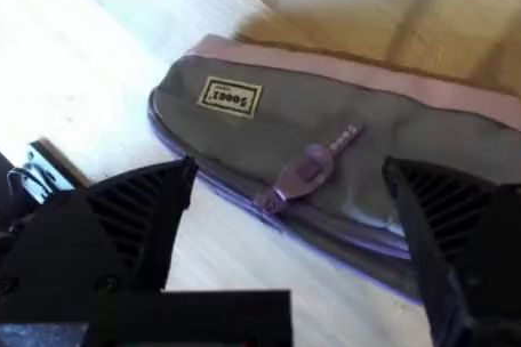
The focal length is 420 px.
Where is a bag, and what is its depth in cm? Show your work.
Location: (418, 138)
Endpoints: (293, 234), (379, 69)
Span in pixels = sqrt((379 - 293)**2 + (234 - 69)**2) = 186 px
Physical span ~ 10.3 cm
Distance = focal length * physical span / span in pixels = 420 * 10.3 / 186 = 23.3 cm
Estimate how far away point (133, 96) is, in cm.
37.2
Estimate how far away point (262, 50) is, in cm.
26.4
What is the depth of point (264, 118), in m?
0.235
